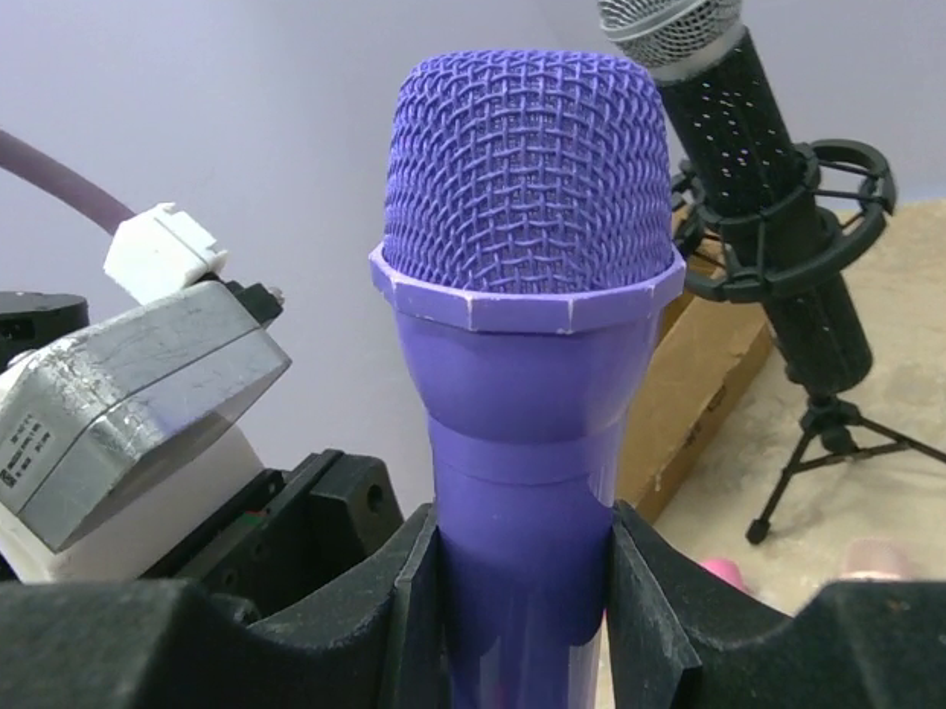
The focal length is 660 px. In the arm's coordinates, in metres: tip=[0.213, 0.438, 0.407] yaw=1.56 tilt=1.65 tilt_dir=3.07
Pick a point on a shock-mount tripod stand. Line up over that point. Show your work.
Shock-mount tripod stand: pixel (811, 276)
Where the gripper would land: below the picture
Offset right in the picture ≈ 0.085 m
Offset up in the picture ≈ 0.128 m
Picture right, in the arm's axes = (cos(yaw), sin(yaw)) = (cos(1.56), sin(1.56)) = (0.011, 1.000)
Picture up, in the arm's axes = (-sin(yaw), cos(yaw)) = (-1.000, 0.011)
Move = offset right × picture right + offset up × picture up = 0.085 × (0.011, 1.000) + 0.128 × (-1.000, 0.011) = (-0.127, 0.086) m
Target = tip + move = (0.213, 0.438) + (-0.127, 0.086) = (0.086, 0.524) m
Distance to move = √((-0.127)² + 0.086²) = 0.153 m
Lined up before the move (within 0.02 m)? 0.153 ≥ 0.02, so no
